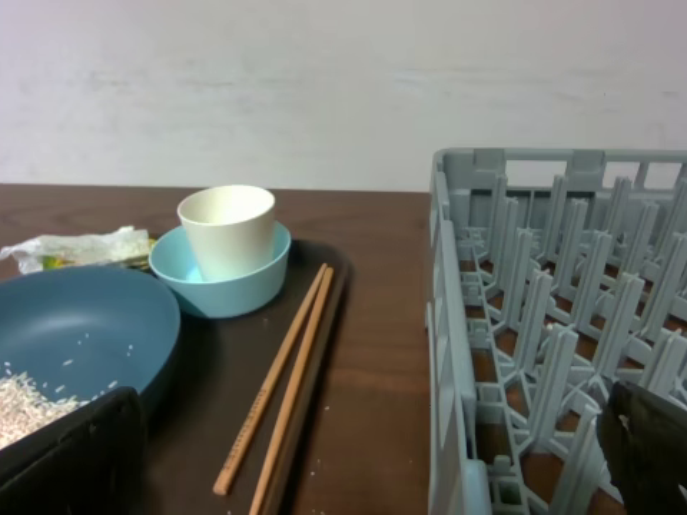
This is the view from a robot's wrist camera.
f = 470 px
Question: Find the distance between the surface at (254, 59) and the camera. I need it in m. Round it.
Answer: 0.56

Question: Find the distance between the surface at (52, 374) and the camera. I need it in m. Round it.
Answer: 0.34

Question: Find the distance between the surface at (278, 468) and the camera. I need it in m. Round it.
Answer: 0.27

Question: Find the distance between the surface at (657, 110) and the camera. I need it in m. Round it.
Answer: 0.51

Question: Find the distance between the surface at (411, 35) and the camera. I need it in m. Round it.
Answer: 0.52

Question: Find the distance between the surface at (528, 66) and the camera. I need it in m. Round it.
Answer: 0.51

